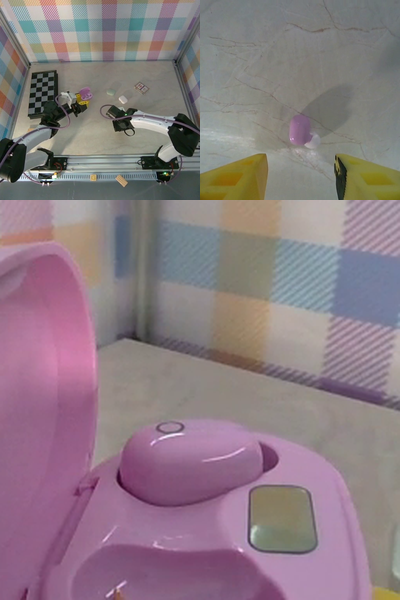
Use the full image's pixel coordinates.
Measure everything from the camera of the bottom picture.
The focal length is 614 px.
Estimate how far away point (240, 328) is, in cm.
88.6
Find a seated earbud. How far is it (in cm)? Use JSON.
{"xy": [184, 459], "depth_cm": 8.4}
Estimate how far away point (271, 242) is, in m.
0.821
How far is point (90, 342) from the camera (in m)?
0.100
